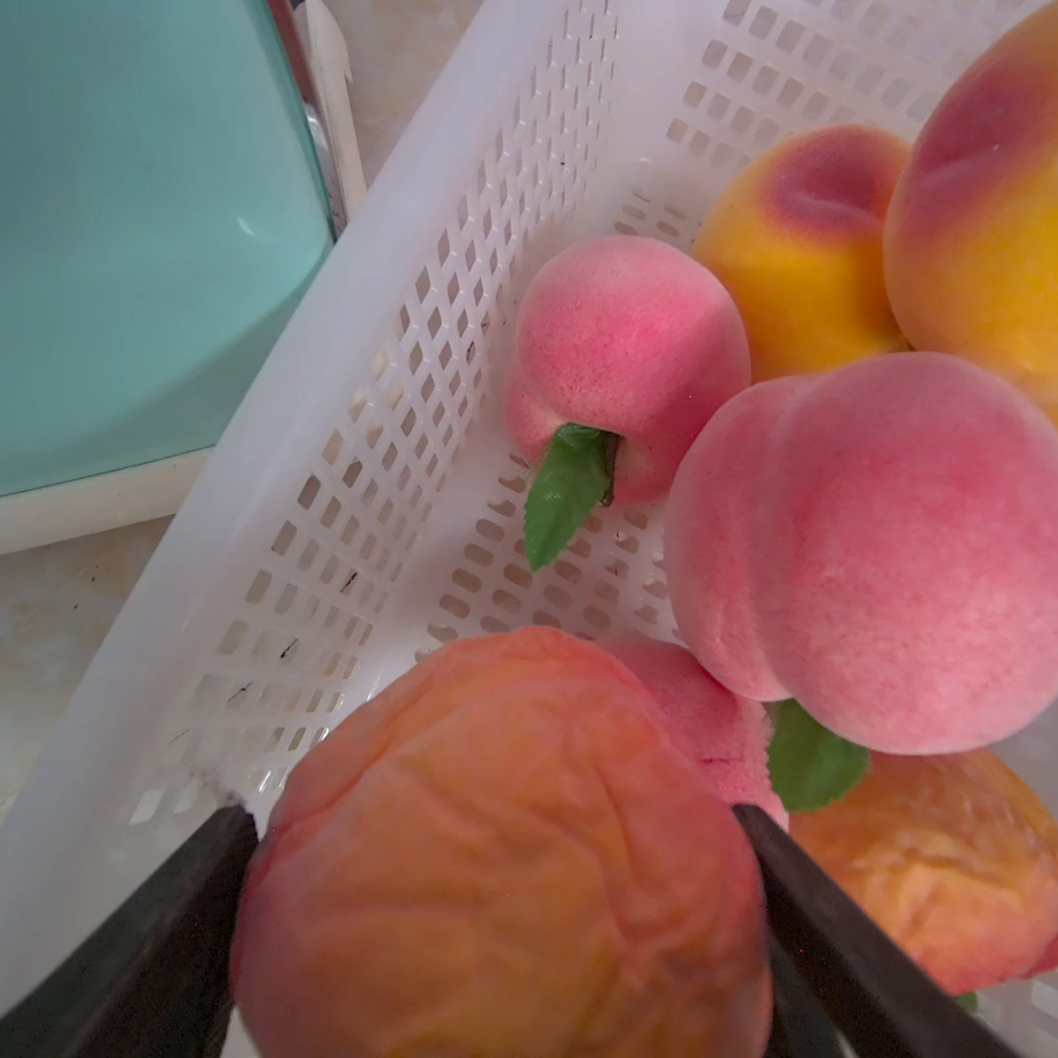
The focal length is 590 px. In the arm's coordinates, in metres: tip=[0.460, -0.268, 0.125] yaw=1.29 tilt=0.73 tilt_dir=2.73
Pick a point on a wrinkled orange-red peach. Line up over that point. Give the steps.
Wrinkled orange-red peach: pixel (505, 879)
Going straight down, the gripper lands at: (479, 844)
Error right in the image ~ -0.001 m
Error up in the image ~ 0.005 m (measured in the arm's xy plane; from this camera angle, the point appears below the landing spot)
Image right, in the arm's axes = (cos(yaw), sin(yaw)) = (cos(1.29), sin(1.29)) = (0.277, 0.961)
Image up, in the arm's axes = (-sin(yaw), cos(yaw)) = (-0.961, 0.277)
Move = error right * image right + error up * image up = -0.001 * (0.277, 0.961) + 0.005 * (-0.961, 0.277) = (-0.005, 0.000) m
New position = tip + move = (0.460, -0.268) + (-0.005, 0.000) = (0.455, -0.268) m
Distance to move = sqrt((-0.005)**2 + 0.000**2) = 0.005 m
Lined up before moving (within 0.02 m)? 0.005 < 0.02, so yes
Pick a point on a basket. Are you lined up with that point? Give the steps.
Basket: pixel (341, 545)
Going straight down, the gripper lands at: (479, 844)
Error right in the image ~ -0.029 m
Error up in the image ~ 0.052 m
Image right, in the arm's axes = (cos(yaw), sin(yaw)) = (cos(1.29), sin(1.29)) = (0.277, 0.961)
Image up, in the arm's axes = (-sin(yaw), cos(yaw)) = (-0.961, 0.277)
Move = error right * image right + error up * image up = -0.029 * (0.277, 0.961) + 0.052 * (-0.961, 0.277) = (-0.058, -0.013) m
New position = tip + move = (0.460, -0.268) + (-0.058, -0.013) = (0.402, -0.281) m
Distance to move = sqrt((-0.058)**2 + (-0.013)**2) = 0.059 m
Lined up (within 0.02 m)? 0.059 >= 0.02, so no
